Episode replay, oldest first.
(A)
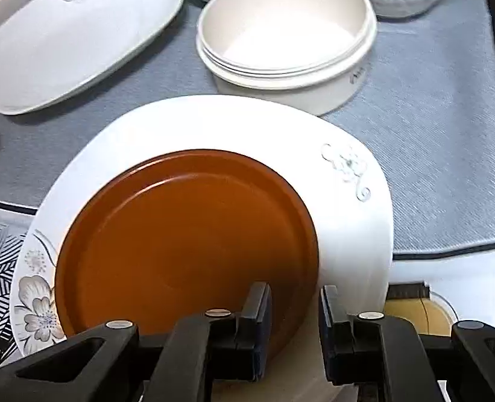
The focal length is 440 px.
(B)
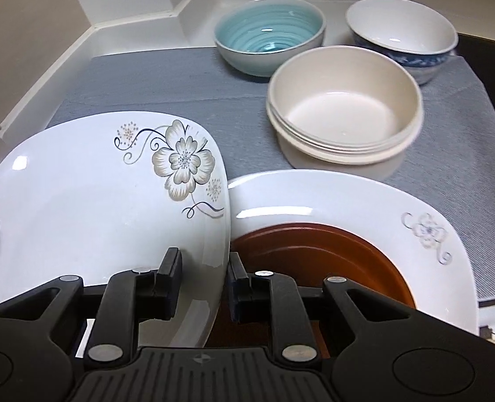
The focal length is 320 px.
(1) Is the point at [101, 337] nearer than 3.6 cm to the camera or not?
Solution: no
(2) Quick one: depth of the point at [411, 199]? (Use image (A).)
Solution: 26.4 cm
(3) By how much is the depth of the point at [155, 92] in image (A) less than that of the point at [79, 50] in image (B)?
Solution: 6.5 cm
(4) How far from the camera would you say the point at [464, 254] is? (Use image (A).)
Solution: 24.1 cm
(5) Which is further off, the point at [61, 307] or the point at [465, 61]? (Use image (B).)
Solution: the point at [465, 61]
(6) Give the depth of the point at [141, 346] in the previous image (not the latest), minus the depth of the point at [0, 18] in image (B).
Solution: -22.1 cm
